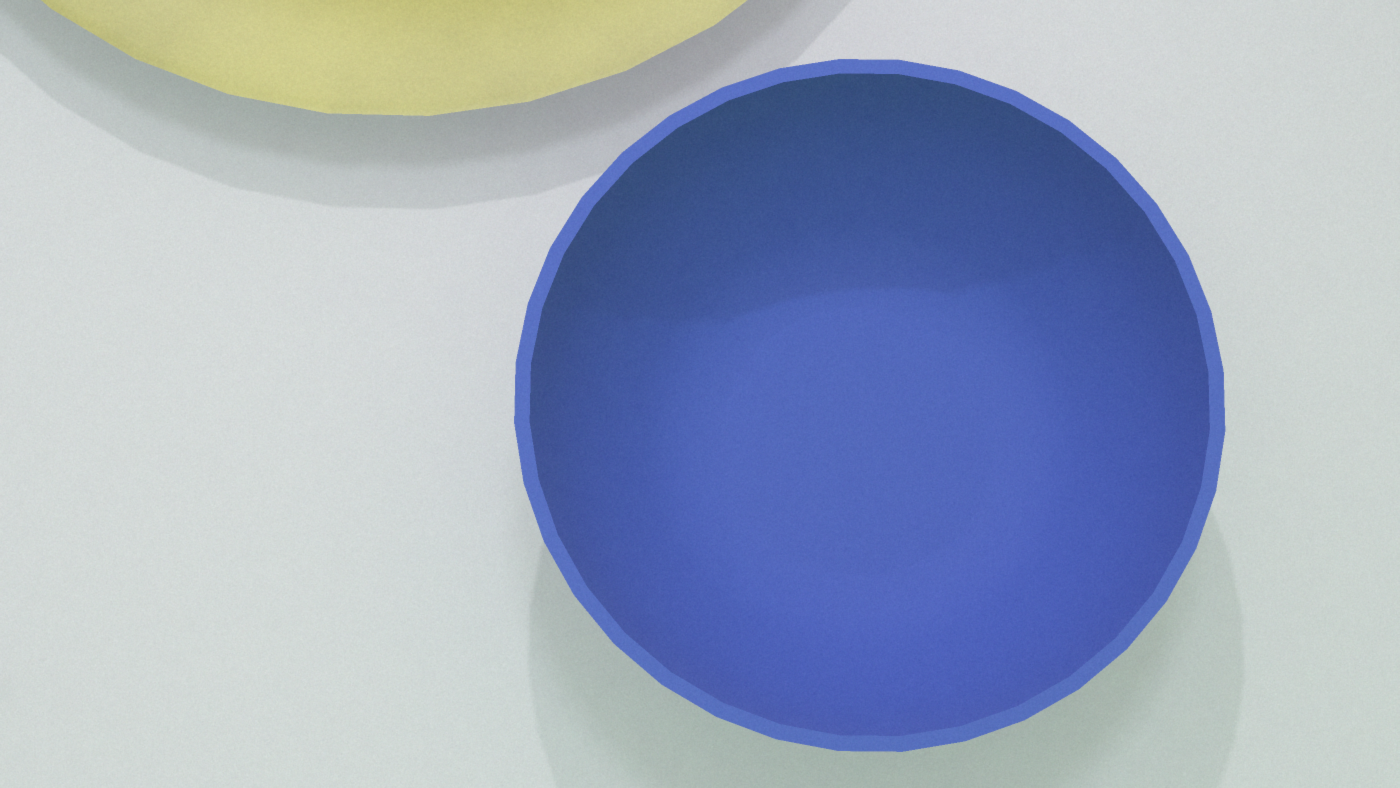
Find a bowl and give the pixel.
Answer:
(869,405)

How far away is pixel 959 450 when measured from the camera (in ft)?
2.137

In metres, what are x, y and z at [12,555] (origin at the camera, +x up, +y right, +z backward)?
(-0.033, -0.141, -0.649)

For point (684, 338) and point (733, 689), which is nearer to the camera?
point (733, 689)

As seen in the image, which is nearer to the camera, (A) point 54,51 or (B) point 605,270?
(B) point 605,270

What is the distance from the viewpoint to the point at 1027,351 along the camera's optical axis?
65.3cm

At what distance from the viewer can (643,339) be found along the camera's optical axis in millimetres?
646

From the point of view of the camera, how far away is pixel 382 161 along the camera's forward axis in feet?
2.194

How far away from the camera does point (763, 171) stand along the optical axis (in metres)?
0.645

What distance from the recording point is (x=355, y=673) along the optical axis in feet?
2.113

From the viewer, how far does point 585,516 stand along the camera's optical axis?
62.2cm

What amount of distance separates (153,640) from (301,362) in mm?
65

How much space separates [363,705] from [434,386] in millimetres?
68

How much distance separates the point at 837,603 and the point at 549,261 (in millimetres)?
93

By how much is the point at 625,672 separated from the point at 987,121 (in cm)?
13.3

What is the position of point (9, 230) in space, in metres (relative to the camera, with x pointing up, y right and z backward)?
(0.034, -0.145, -0.665)

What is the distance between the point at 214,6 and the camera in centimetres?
66.1
